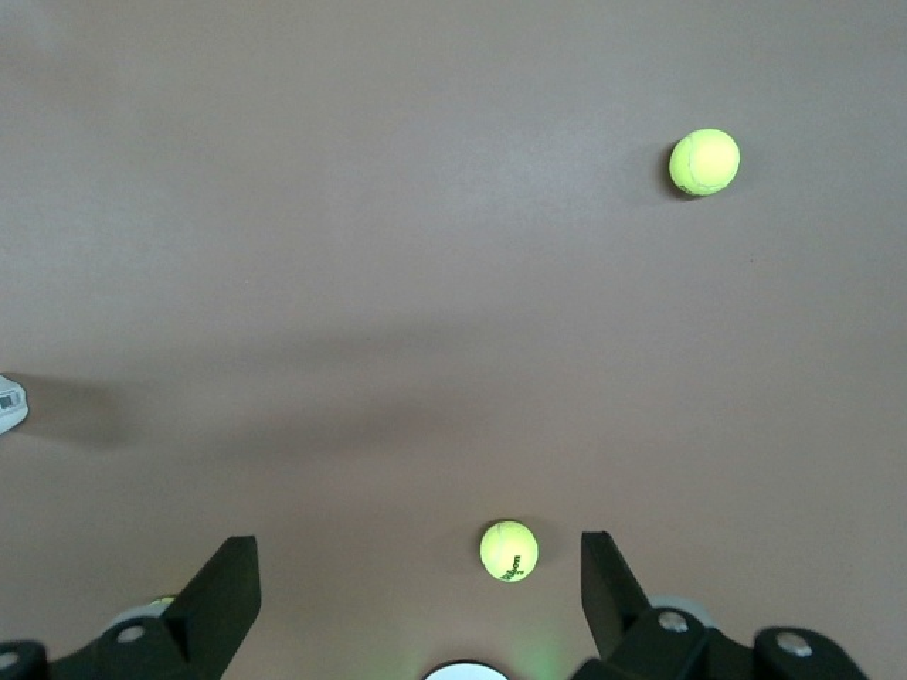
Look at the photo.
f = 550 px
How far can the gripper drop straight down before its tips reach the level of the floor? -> ~47.9 cm
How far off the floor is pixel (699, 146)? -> ~5.7 cm
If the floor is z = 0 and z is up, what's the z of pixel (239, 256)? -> ~0.0 cm
